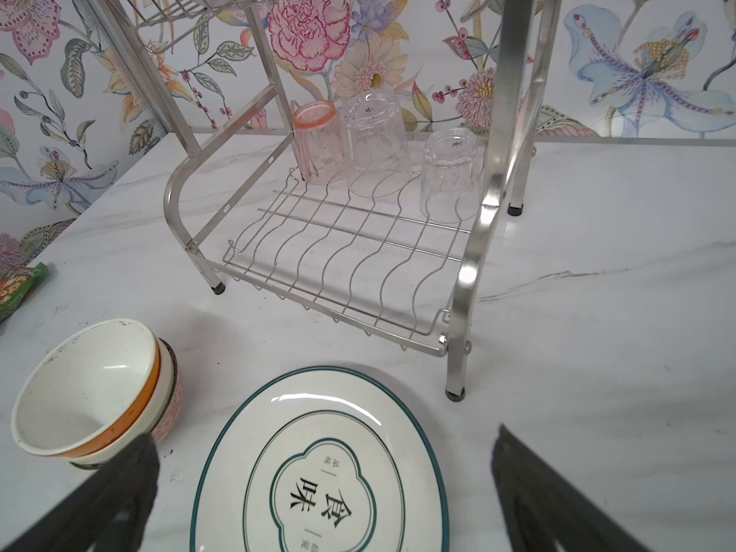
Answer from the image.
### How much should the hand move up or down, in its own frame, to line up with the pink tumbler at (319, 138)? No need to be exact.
0.02 metres up

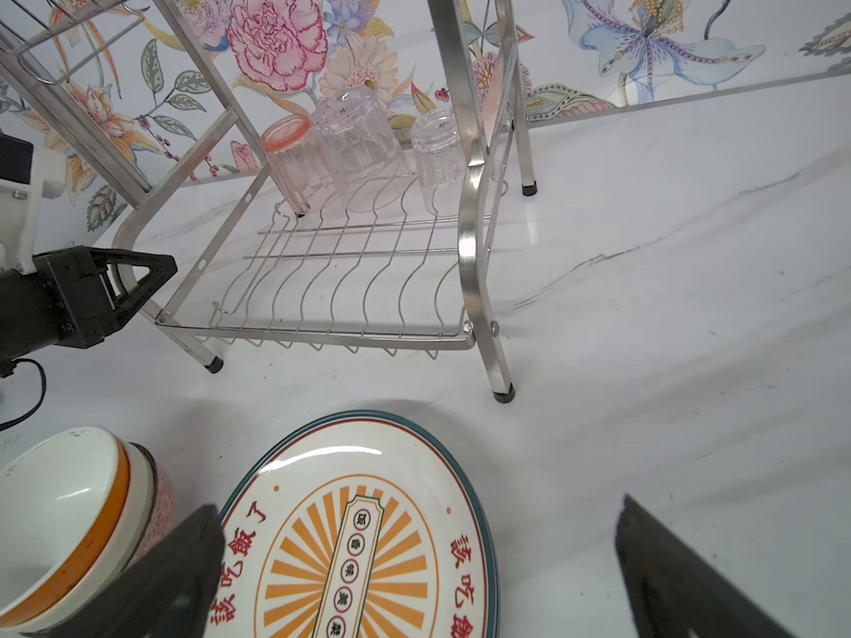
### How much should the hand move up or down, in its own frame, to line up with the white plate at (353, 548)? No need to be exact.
0.17 metres down

